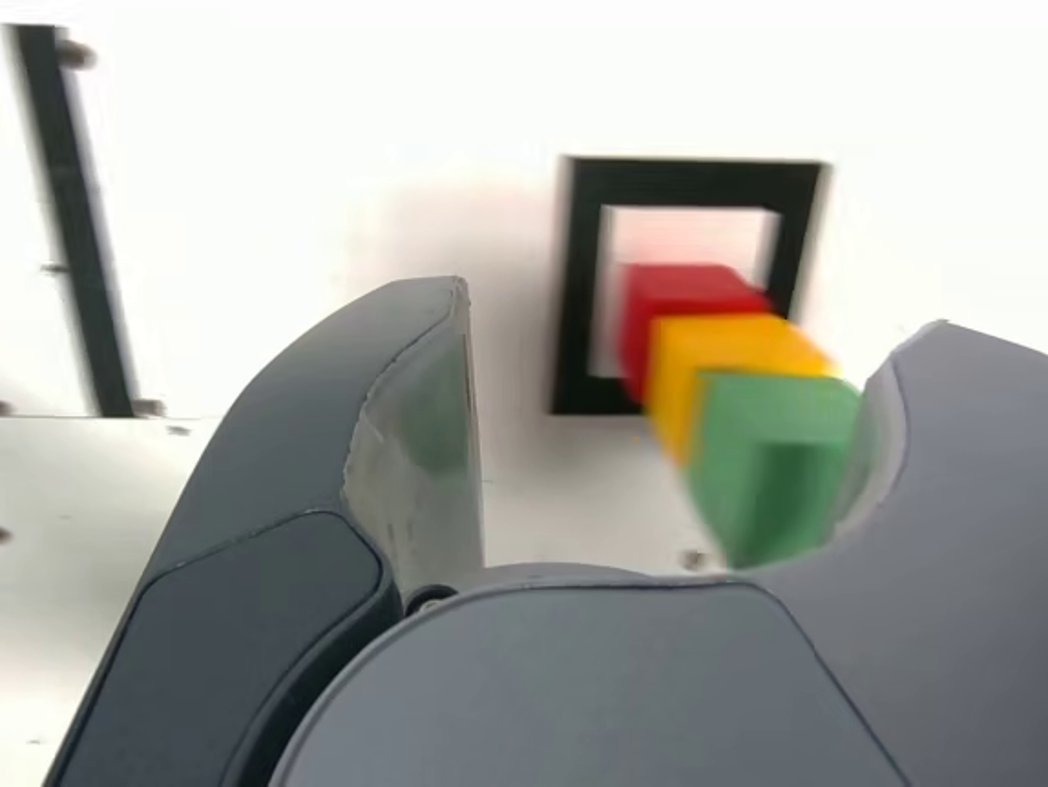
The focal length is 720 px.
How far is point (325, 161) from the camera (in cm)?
25.5
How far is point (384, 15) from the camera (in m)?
0.236
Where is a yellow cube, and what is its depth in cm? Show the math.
Position in the image: (689, 344)
Edge pixels: (646, 407), (784, 321)
Span in the image = √((784 − 646)² + (407 − 321)²) = 163 px
Physical span ≈ 5.3 cm
Depth = focal length × physical span ÷ span in the image = 720 × 5.3 ÷ 163 = 23.4 cm
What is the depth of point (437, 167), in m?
0.257
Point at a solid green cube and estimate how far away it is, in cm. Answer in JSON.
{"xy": [769, 457], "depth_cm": 17.3}
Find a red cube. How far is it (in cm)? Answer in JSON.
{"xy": [660, 289], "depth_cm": 24.8}
